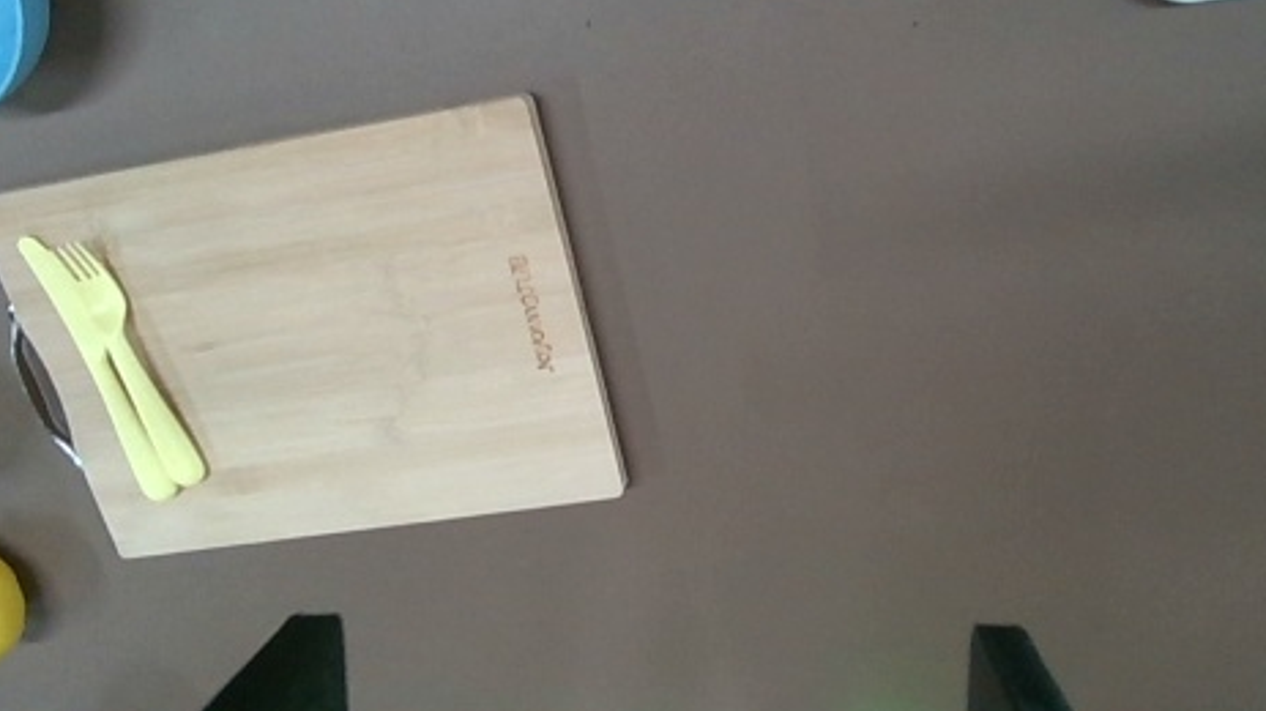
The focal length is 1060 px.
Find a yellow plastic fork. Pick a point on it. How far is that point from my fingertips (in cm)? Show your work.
Where the fingertips would meet: at (658, 683), depth ≈ 16.4 cm
Yellow plastic fork: at (99, 291), depth ≈ 59.6 cm
Ahead = object depth - fingertip depth = 59.6 - 16.4 = 43.2 cm
Right of the fingertips ≈ -34.4 cm
Down from the fingertips ≈ -5.7 cm
Total distance = √(ahead² + right² + down²) = √(43.2² + (-34.4)² + (-5.7)²) = 55.5 cm
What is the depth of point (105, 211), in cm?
58.6
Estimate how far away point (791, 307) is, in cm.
59.1
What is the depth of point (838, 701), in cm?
67.9
